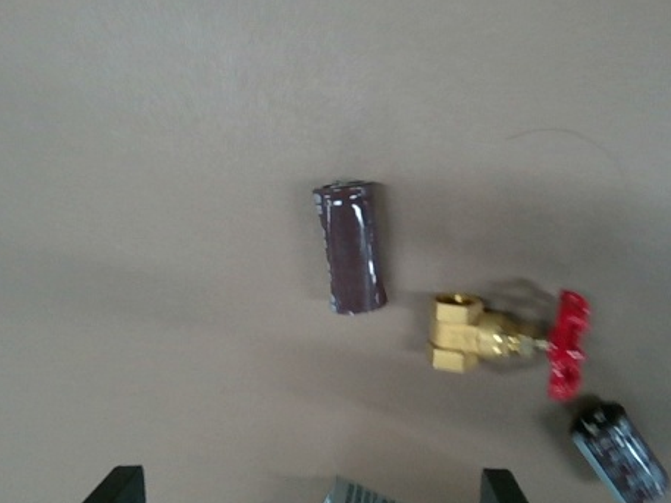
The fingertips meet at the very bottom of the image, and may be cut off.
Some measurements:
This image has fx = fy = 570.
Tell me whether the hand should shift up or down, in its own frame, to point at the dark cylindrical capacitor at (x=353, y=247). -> up
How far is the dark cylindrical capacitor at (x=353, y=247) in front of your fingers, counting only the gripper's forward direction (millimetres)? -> 114 mm
